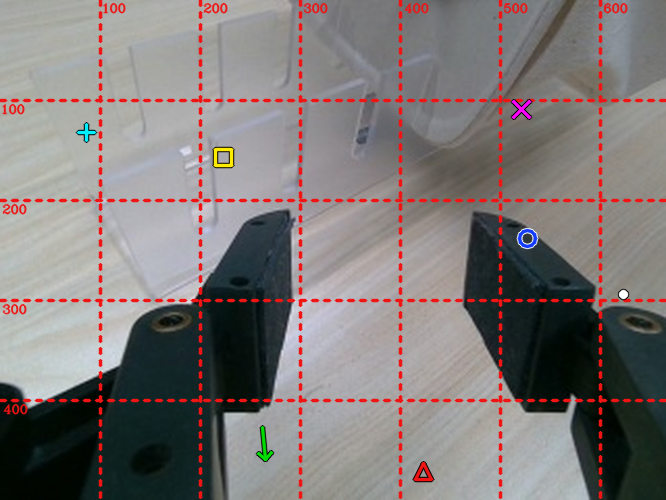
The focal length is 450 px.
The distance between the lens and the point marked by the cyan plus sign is 18.9 cm.
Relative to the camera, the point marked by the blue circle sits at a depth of 9.5 cm.
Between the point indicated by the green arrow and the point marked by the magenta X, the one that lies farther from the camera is the point marked by the magenta X.
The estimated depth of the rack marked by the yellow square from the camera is 15.6 cm.
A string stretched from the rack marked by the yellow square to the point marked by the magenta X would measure 21.6 cm.
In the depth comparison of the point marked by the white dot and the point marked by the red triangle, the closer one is the point marked by the red triangle.
